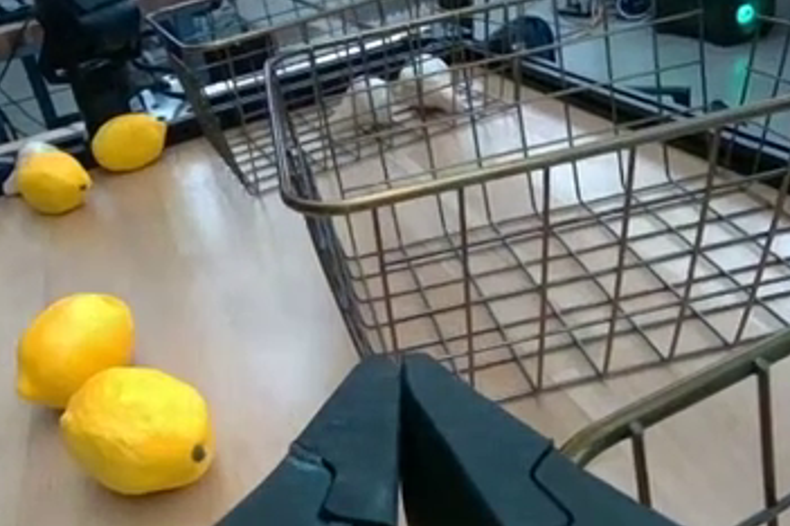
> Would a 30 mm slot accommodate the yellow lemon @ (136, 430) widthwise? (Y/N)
N
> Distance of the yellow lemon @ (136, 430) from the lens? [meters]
0.285
